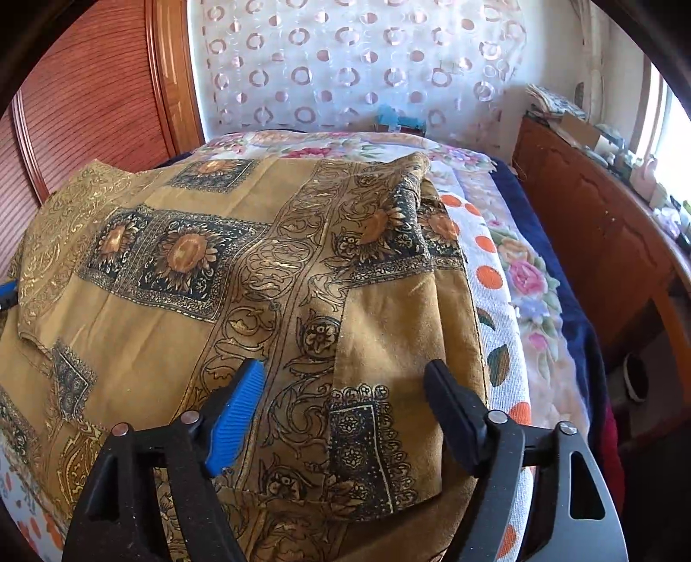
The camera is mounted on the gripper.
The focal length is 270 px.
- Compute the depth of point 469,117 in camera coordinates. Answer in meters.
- Around 1.359 m
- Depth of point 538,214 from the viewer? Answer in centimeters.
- Around 123.5 cm
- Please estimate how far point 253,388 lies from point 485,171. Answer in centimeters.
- Around 120.9 cm
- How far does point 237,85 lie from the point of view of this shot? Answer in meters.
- Around 1.402 m
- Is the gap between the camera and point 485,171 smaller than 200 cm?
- Yes
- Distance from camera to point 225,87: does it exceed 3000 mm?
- No
